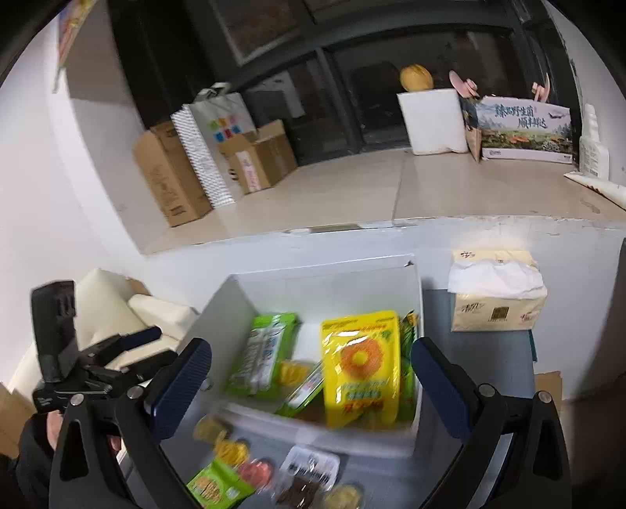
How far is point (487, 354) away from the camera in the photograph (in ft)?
0.78

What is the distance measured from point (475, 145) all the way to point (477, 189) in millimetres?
180

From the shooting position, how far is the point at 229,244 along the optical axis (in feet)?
1.67

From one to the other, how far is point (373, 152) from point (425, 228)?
549 millimetres

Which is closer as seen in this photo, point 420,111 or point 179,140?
point 420,111

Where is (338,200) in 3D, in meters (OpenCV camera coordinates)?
(0.058, -0.138, 0.461)

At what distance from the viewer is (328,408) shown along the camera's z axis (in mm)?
227

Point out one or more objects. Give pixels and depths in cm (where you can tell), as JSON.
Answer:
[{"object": "tissue pack", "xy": [497, 293], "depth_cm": 21.7}, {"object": "white open box", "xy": [418, 297]}, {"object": "orange ring", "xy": [362, 363]}, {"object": "white foam box", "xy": [434, 121], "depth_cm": 46.8}, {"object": "printed carton", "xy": [524, 129]}, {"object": "paper bag", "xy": [222, 118], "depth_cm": 71.0}]

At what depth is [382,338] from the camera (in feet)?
0.79

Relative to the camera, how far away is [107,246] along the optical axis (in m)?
0.97

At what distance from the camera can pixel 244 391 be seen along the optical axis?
30.3 centimetres

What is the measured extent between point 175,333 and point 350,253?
32.73 inches

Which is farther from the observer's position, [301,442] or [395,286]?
[395,286]

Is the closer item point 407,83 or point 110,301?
point 407,83

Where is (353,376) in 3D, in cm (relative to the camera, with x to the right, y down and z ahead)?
(4.7, 11.1, 23.4)

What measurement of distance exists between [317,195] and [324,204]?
0.227 feet

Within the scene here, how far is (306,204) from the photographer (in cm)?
50.1

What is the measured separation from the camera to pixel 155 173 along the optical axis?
2.344 ft
